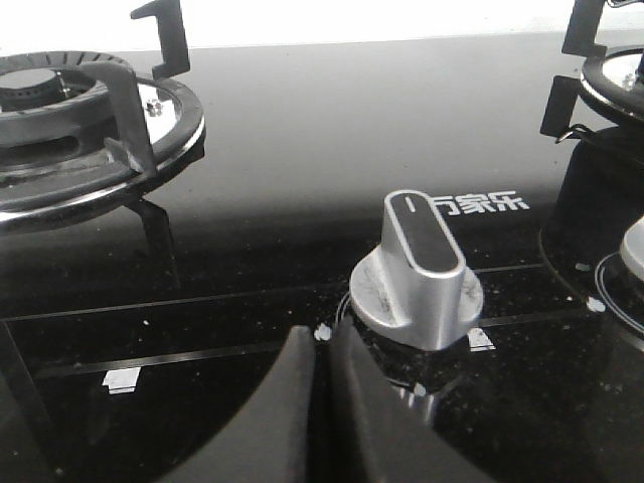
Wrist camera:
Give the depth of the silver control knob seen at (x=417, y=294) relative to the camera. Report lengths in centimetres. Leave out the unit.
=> 13.6
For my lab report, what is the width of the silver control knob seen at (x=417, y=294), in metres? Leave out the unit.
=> 0.038
